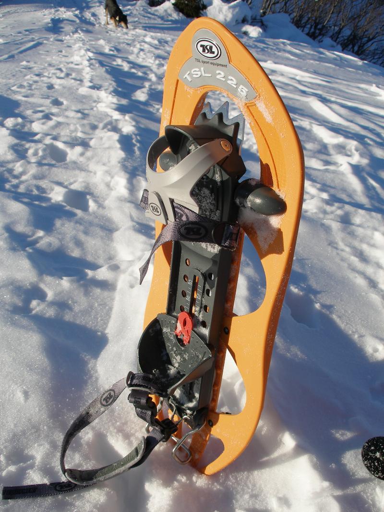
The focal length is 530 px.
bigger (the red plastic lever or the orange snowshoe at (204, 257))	The orange snowshoe
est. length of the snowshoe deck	22.4 inches
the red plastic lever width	0.9 inches
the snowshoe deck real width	7.4 inches
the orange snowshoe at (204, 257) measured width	7.4 inches
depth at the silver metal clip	31.2 inches
